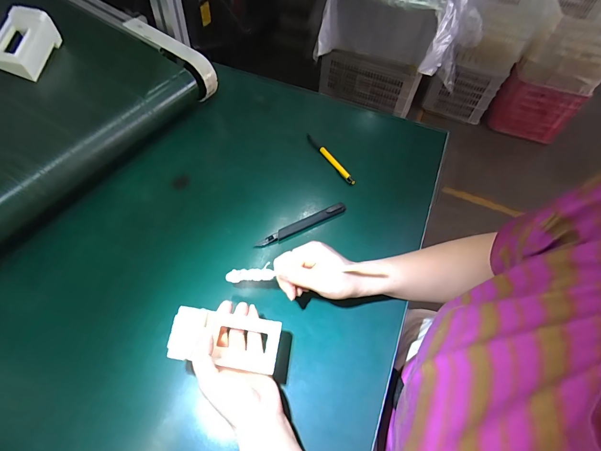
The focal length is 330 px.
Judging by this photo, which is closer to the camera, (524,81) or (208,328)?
(208,328)

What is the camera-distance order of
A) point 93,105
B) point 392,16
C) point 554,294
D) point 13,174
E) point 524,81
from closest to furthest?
point 554,294 → point 13,174 → point 93,105 → point 392,16 → point 524,81

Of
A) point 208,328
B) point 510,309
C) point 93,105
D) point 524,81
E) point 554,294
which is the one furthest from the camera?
point 524,81

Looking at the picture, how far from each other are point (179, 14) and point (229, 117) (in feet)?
0.672

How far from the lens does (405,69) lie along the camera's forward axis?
1640 millimetres

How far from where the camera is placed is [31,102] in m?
0.477

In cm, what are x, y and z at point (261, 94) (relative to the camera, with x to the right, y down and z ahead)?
(-8.1, -27.6, 69.3)

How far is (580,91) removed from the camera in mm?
1568

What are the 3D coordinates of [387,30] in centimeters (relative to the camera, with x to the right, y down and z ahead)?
(39.9, -89.4, 150.8)

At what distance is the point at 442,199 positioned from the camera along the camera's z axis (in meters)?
1.600

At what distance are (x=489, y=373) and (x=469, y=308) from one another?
7.0 cm

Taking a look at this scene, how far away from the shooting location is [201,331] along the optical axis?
0.338 m

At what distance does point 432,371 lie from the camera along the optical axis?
0.292m

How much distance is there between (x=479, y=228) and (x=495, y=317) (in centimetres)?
148.7

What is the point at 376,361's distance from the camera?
15.80 inches

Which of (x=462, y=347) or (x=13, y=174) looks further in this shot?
(x=13, y=174)

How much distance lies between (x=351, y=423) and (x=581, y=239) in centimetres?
28.1

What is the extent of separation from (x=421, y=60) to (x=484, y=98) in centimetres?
48.9

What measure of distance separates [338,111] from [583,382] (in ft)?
1.904

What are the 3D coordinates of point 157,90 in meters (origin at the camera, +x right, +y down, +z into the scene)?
(-0.239, -0.226, 0.550)

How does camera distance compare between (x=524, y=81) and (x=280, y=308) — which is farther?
(x=524, y=81)

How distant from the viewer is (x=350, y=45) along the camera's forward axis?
5.363 ft

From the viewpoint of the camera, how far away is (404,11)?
140.4 centimetres
